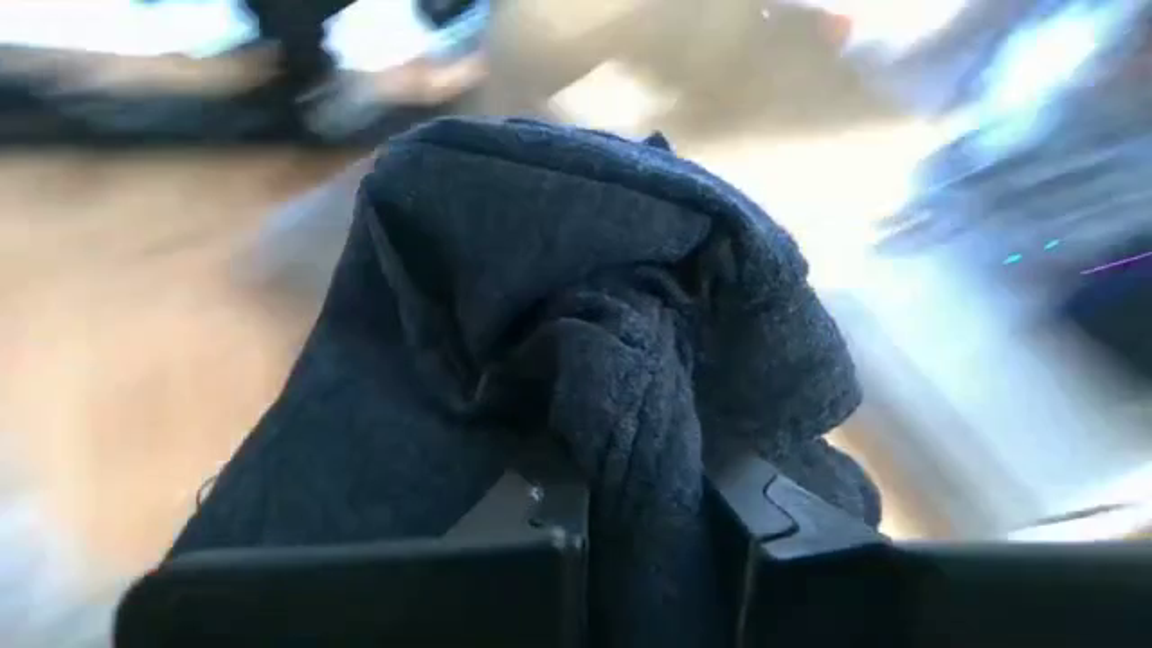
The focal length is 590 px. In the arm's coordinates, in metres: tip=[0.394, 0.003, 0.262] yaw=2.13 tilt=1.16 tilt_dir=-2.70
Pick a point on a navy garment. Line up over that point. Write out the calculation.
Navy garment: at (621, 423)
Going straight down, the gripper lands at: (643, 423)
Offset right in the picture ≈ -0.011 m
Offset up in the picture ≈ -0.016 m
Picture right, in the arm's axes = (cos(yaw), sin(yaw)) = (cos(2.13), sin(2.13)) = (-0.531, 0.848)
Picture up, in the arm's axes = (-sin(yaw), cos(yaw)) = (-0.848, -0.531)
Move = offset right × picture right + offset up × picture up = -0.011 × (-0.531, 0.848) + (-0.016) × (-0.848, -0.531) = (0.019, -0.001) m
New position = tip + move = (0.394, 0.003) + (0.019, -0.001) = (0.413, 0.002) m
Length of the move = √(0.019² + (-0.001)²) = 0.019 m
Lined up to begin with (within 0.02 m)? 0.019 < 0.02, so yes
